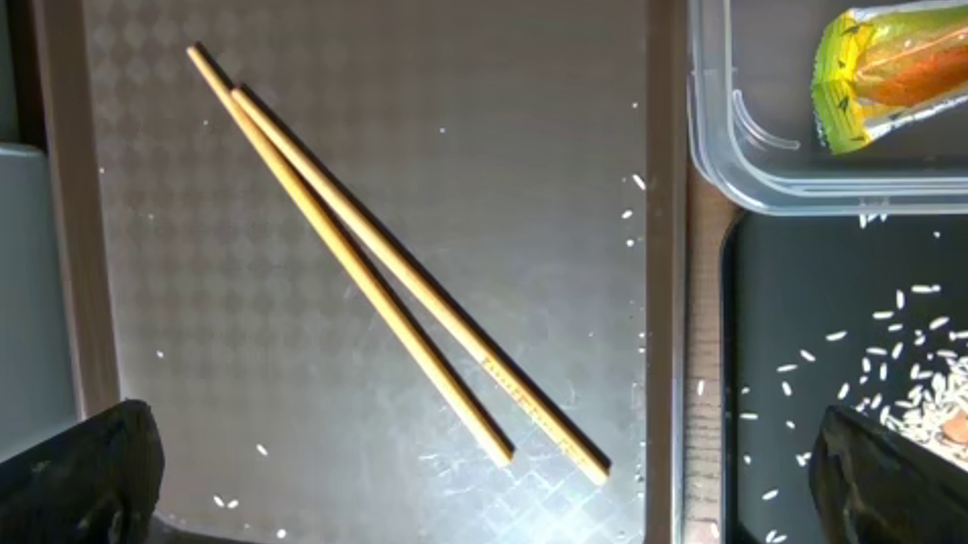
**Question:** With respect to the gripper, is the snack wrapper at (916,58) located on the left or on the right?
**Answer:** right

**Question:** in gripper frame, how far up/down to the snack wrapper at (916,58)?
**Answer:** up: 0.030 metres

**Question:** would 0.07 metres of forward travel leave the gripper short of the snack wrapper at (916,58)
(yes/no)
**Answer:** yes

